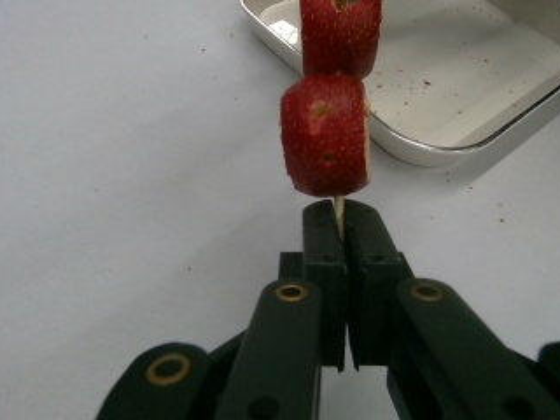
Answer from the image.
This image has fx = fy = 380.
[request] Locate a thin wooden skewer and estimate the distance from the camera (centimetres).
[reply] (338,207), 9 cm
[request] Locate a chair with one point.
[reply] I can't answer that: there isn't a chair in the photo.
